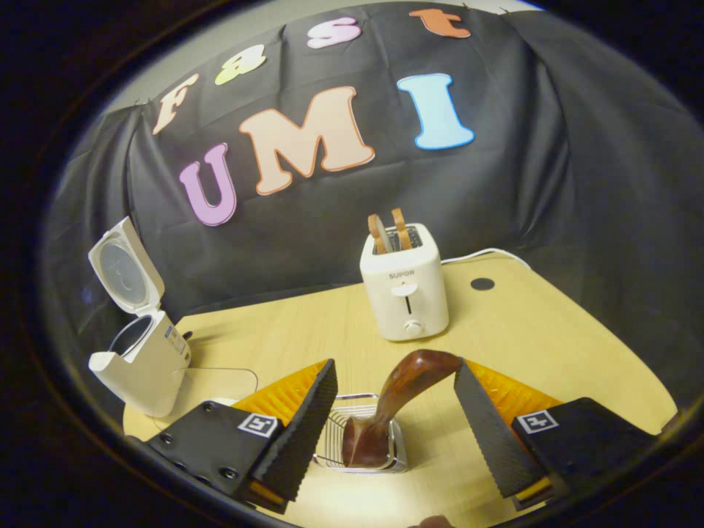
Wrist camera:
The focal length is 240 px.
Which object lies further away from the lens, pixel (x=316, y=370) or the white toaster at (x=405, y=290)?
The white toaster at (x=405, y=290), it's more distant.

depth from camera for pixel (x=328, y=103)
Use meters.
The depth is 0.575 m.

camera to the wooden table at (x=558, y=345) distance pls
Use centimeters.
Estimated at 25.3 cm.

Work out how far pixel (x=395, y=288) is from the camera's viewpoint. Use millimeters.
Depth: 359 mm.

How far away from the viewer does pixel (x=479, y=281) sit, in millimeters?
Estimated at 514 mm.

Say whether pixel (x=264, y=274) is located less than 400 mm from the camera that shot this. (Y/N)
N.

